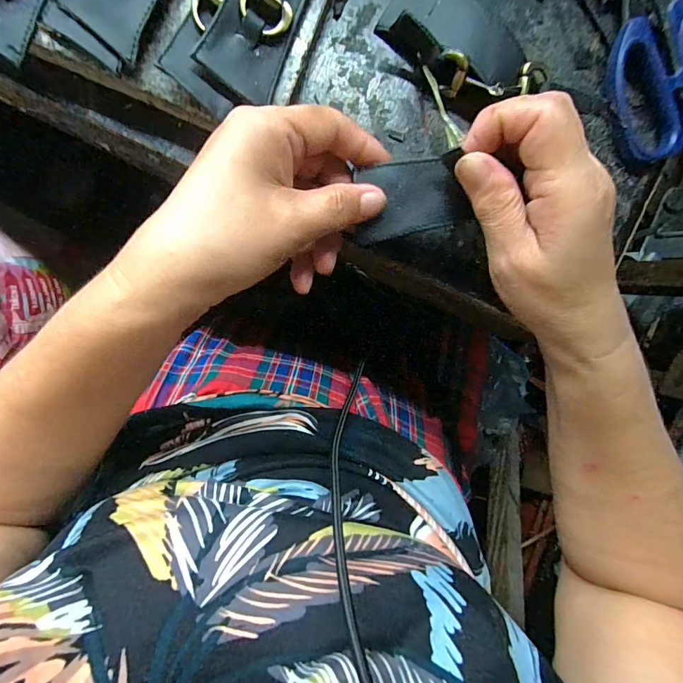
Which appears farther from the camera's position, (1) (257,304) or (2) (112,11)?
(1) (257,304)

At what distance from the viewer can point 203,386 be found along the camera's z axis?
318mm

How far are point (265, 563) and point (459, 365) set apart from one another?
0.33m

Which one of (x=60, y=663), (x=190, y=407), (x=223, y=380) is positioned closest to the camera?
(x=60, y=663)

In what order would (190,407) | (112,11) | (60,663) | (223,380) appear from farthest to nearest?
(223,380)
(190,407)
(112,11)
(60,663)

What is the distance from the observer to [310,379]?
0.33 m

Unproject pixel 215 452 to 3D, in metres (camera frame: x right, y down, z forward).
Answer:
(-0.082, 0.071, 0.254)

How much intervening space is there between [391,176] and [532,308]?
0.314ft

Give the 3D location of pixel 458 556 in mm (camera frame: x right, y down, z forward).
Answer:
(81, 150, 288)

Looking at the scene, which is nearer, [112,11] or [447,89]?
[112,11]

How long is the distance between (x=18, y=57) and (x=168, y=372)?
0.23 meters

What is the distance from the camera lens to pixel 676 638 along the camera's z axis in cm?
23.4

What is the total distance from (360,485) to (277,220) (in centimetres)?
18.1

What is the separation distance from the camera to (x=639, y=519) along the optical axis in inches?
9.51

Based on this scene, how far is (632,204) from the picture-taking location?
251mm

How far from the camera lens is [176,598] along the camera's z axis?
0.565 feet

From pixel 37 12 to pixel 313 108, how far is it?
0.14 metres

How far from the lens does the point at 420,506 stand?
280mm

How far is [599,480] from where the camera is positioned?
0.25 metres

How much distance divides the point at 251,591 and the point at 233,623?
0.01 m

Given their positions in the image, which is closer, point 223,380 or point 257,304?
point 223,380

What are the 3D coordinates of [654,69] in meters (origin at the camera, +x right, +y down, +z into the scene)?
(0.182, -0.159, 0.234)

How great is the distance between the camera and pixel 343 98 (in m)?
0.22
